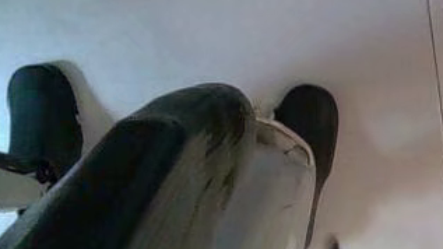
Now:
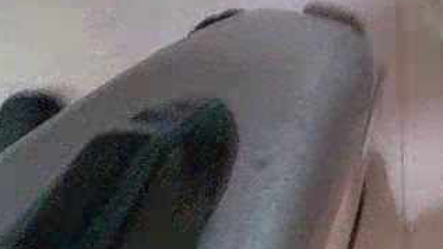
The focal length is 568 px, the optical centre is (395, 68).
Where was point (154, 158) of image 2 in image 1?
on the gripper
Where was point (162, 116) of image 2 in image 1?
on the gripper
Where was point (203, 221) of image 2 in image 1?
on the gripper
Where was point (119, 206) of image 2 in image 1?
on the gripper
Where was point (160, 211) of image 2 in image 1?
on the gripper
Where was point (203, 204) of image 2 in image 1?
on the gripper
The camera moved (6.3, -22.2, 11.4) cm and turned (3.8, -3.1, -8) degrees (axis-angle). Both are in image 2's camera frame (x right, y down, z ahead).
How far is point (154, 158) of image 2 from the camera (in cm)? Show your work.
Same point in image 1: it moves with the camera, so can't triangulate
Depth ≈ 7.3 cm
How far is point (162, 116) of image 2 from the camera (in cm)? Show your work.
Same point in image 1: it moves with the camera, so can't triangulate
Depth ≈ 8.4 cm
